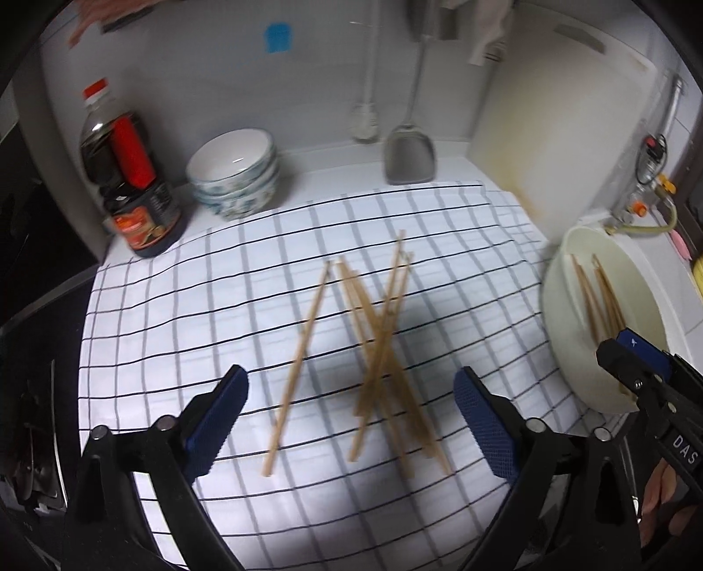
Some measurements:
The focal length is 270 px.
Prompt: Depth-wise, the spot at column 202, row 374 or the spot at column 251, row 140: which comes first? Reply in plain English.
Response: Of the spot at column 202, row 374 and the spot at column 251, row 140, the one in front from the camera's view is the spot at column 202, row 374.

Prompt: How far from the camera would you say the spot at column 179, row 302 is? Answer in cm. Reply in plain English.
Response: By my estimate, the spot at column 179, row 302 is 27.2 cm from the camera.

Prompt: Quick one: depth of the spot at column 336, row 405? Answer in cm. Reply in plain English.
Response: The range from the camera to the spot at column 336, row 405 is 23.4 cm.

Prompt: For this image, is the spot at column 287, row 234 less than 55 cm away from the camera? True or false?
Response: True.

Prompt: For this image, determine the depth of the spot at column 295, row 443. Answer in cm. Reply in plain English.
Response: The estimated depth of the spot at column 295, row 443 from the camera is 21.0 cm.

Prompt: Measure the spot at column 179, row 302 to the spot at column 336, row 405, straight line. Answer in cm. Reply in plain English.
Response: distance from the spot at column 179, row 302 to the spot at column 336, row 405 is roughly 21.4 cm

